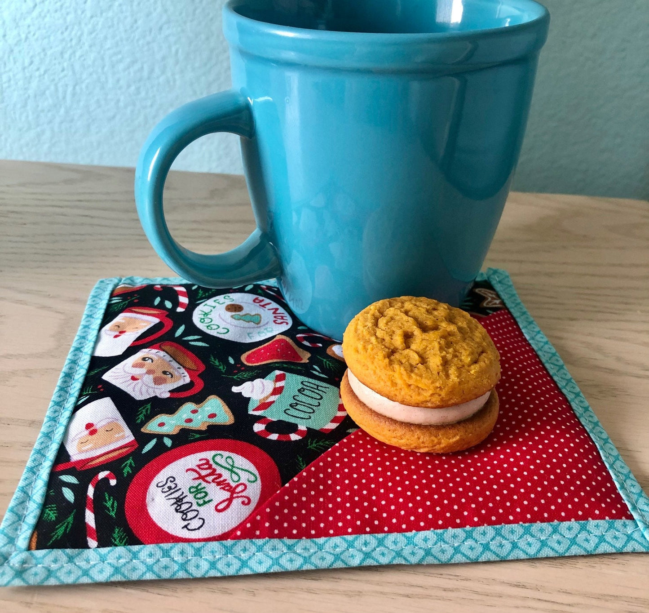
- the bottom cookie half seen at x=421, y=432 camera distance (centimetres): 27.0
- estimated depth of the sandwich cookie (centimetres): 26.3
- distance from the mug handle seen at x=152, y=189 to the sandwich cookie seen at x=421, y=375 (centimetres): 10.2
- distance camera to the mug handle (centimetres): 29.4
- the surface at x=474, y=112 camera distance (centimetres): 28.2
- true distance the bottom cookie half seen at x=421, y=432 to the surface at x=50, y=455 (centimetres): 10.5
